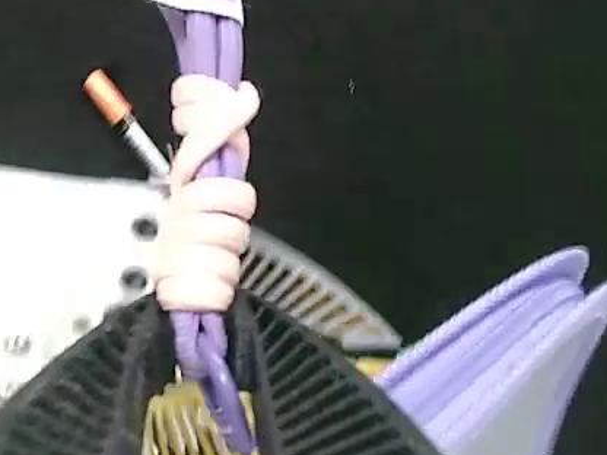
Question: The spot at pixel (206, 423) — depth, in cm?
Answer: About 14.7cm.

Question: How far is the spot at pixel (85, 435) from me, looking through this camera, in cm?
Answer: About 9.0cm.

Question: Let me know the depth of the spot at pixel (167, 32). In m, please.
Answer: About 0.329m.

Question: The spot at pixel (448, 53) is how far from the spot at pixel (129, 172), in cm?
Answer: About 19.2cm.

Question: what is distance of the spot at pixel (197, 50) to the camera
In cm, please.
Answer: About 13.7cm.

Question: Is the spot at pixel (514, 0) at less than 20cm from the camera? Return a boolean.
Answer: False

